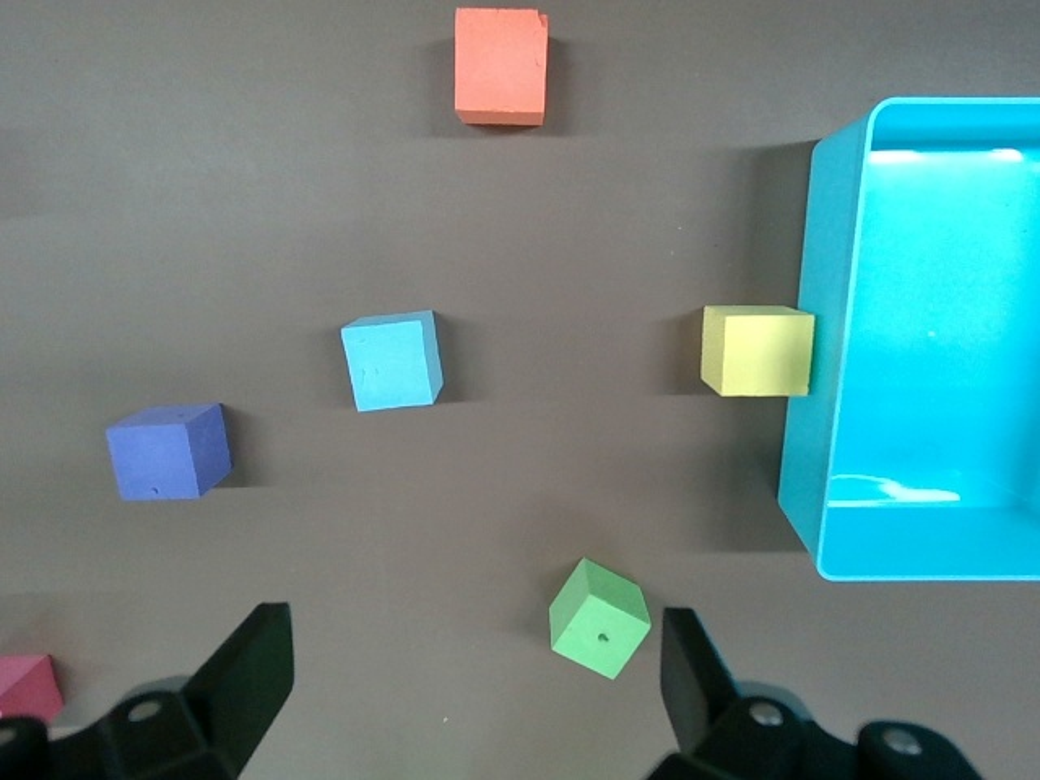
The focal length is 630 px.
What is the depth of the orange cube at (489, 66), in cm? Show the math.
Physical span ≈ 5.8 cm
Endpoints: (456, 65), (545, 68)
Span in pixels = √((545 - 456)² + (68 - 65)²) = 89 px
Distance from the camera = focal length × physical span / span in pixels = 630 × 5.8 / 89 = 41.1 cm
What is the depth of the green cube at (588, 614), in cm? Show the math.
Physical span ≈ 8.1 cm
Endpoints: (556, 598), (641, 640)
Span in pixels = √((641 - 556)² + (640 - 598)²) = 95 px
Distance from the camera = focal length × physical span / span in pixels = 630 × 8.1 / 95 = 53.7 cm
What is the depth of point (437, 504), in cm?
54.7
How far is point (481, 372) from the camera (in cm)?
51.8
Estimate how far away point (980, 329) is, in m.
0.50
